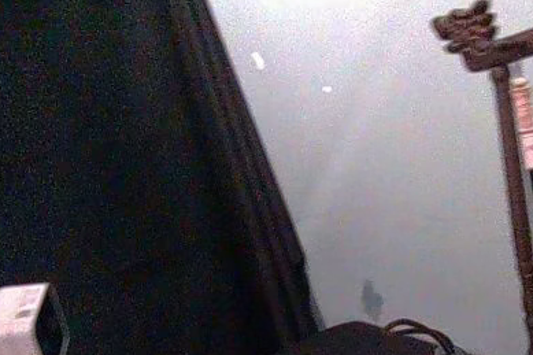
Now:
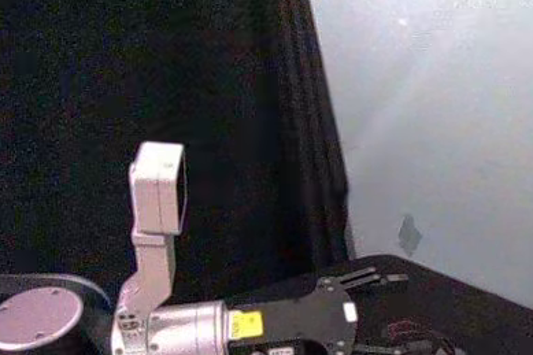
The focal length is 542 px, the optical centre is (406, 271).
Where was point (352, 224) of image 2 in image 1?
[315, 294]
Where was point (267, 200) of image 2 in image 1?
[222, 284]
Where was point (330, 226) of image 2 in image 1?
[292, 300]
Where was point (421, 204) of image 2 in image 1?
[376, 267]
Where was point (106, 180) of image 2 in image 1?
hidden
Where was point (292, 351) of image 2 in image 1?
out of view
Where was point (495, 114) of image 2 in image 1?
[430, 169]
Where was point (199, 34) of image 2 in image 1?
[127, 129]
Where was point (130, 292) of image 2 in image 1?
out of view
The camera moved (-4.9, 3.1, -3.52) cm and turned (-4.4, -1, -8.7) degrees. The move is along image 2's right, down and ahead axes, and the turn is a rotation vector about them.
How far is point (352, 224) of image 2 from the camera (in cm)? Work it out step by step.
In image 1: (315, 294)
Lens distortion: small
Without the rotation = (315, 294) rotated by (4.4, 1, 8.7) degrees = (325, 239)
Shift in x = 325 − 352 = -27 px
Pixels from centre = 325 − 406 = -81 px
Depth = (focal length × move right − pixels from centre × move ahead) / shift = (542 × (-4.9) − (-81) × (-3.52)) / (-27) = (-2655.8 − 285.12) / (-27) = -2940.92 / (-27) = 108.9 cm
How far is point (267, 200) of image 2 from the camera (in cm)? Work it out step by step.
In image 1: (222, 284)
Lens distortion: small
Without the rotation = (222, 284) rotated by (4.4, 1, 8.7) degrees = (235, 215)
Shift in x = 235 − 267 = -32 px
Pixels from centre = 235 − 406 = -171 px
Depth = (focal length × move right − pixels from centre × move ahead) / shift = (542 × (-4.9) − (-171) × (-3.52)) / (-32) = (-2655.8 − 601.92) / (-32) = -3257.72 / (-32) = 101.8 cm
